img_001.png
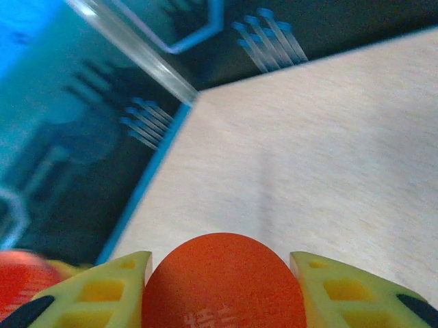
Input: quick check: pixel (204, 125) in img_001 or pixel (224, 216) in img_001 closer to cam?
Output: pixel (224, 216) in img_001
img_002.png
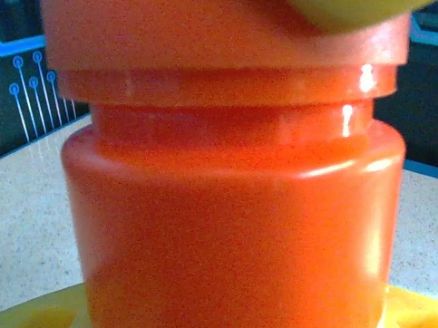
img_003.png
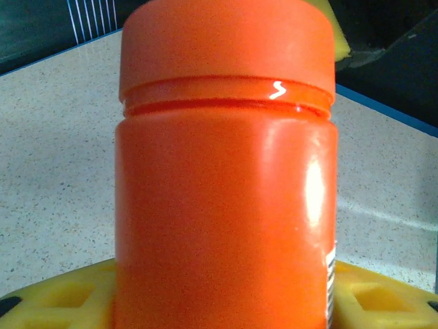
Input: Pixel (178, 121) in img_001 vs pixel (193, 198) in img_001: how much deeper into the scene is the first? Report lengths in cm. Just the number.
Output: 31.1
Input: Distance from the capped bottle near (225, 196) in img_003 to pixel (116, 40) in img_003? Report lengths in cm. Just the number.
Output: 65.8
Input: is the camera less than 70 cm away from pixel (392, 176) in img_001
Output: yes
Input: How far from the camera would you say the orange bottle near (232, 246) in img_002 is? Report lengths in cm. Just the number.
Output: 4.4
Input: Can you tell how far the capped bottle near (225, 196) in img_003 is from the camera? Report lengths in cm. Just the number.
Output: 5.0
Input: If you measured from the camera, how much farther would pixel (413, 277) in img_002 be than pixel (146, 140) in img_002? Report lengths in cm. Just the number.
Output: 34.9
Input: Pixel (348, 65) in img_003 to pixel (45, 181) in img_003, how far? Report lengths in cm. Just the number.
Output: 35.5
